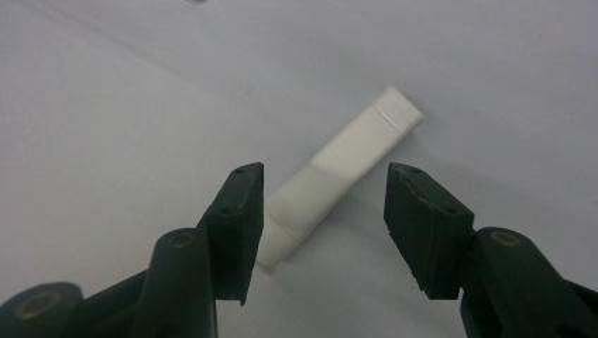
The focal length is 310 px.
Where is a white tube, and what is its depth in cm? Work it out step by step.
Location: (299, 203)
Edge pixels: (310, 159), (344, 193)
Size in the image = √((344 - 310)² + (193 - 159)²) = 48 px
Real size ≈ 1.9 cm
Depth = focal length × real size / size in the image = 310 × 1.9 / 48 = 12.3 cm
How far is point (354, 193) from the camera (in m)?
0.140
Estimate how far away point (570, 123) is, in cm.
13.0
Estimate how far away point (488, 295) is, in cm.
5.8
